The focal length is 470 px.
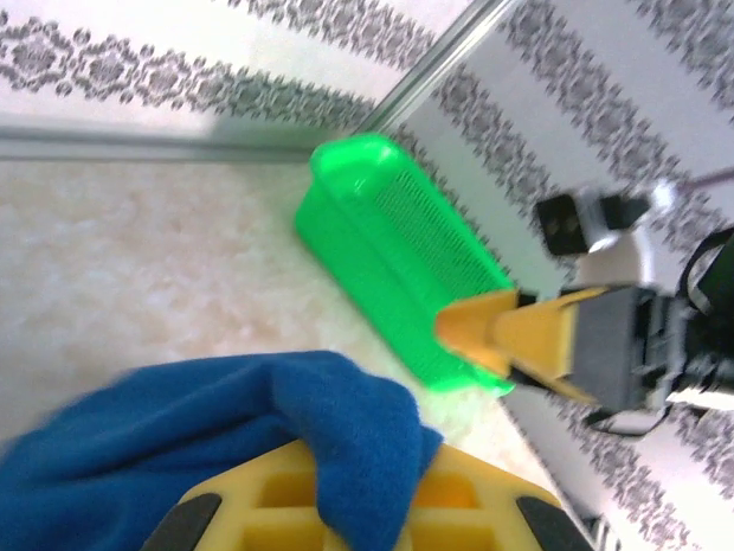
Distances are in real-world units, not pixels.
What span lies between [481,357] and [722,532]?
0.629 meters

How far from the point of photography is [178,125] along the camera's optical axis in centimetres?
54.0

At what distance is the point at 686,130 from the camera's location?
1.910 feet

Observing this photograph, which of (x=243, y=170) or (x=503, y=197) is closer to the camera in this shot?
(x=243, y=170)

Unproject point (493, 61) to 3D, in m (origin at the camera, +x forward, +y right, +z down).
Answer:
(0.691, 0.188, -0.319)

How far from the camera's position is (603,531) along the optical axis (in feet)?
2.332

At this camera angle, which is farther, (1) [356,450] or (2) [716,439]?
(2) [716,439]

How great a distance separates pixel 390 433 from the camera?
7.1 centimetres

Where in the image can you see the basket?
[396,261]

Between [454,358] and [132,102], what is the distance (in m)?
0.441

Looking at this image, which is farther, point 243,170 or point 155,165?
point 243,170

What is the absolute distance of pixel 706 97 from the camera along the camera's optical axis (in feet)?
1.853

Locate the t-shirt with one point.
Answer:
(231, 439)

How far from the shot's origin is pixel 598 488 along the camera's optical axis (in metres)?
0.725

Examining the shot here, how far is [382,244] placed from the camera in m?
0.717

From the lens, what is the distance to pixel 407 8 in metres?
0.597

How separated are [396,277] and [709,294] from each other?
30.1cm

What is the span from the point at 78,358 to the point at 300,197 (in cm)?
37.1

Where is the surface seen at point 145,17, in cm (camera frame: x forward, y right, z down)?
(40.3, -19.5, -22.6)
